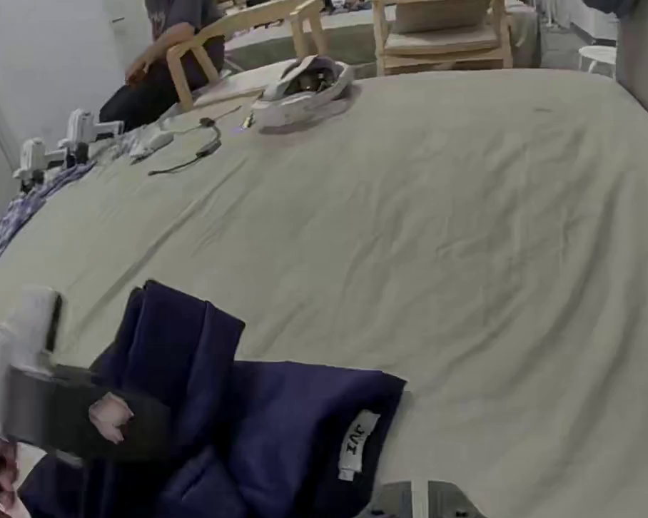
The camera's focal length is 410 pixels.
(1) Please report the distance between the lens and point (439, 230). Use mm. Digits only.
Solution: 461
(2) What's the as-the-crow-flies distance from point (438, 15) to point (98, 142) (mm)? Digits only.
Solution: 1380
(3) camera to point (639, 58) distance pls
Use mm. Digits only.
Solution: 609
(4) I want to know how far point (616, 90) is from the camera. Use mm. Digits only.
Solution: 725
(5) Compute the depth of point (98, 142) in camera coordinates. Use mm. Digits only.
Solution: 1309
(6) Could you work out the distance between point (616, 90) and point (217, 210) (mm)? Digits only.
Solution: 890
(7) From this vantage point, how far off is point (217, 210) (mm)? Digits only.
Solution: 647
